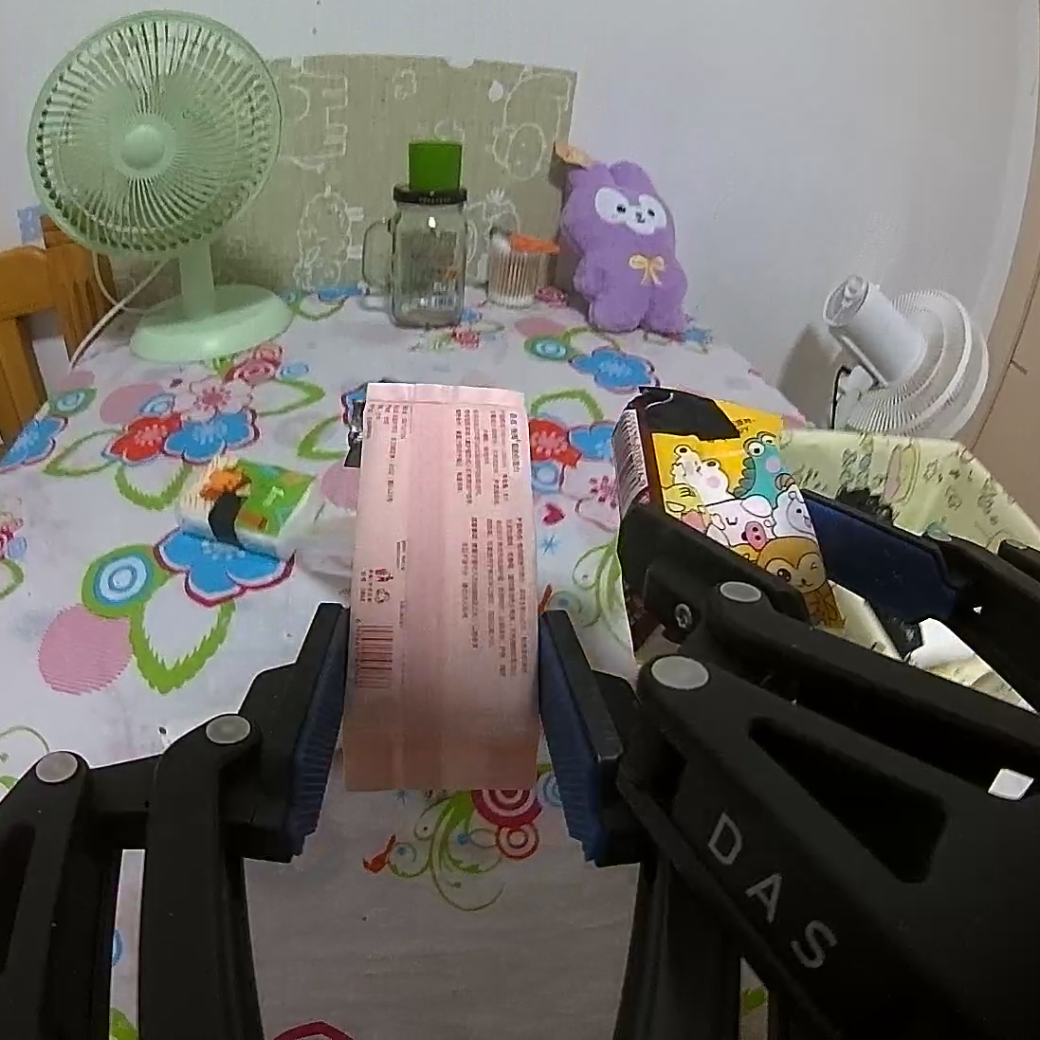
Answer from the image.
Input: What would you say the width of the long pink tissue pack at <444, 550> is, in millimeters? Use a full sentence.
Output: The real-world width of the long pink tissue pack at <444, 550> is close to 37 mm.
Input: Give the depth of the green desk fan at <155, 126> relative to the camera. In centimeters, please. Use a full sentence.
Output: Along the camera's viewing axis, the green desk fan at <155, 126> is 34.4 cm out.
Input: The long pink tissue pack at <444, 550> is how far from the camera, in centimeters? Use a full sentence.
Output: The z-distance from the camera to the long pink tissue pack at <444, 550> is 12.1 cm.
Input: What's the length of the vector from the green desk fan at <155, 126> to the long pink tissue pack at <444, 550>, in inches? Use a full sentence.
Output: The vector from the green desk fan at <155, 126> to the long pink tissue pack at <444, 550> has a length of 16.3 in.
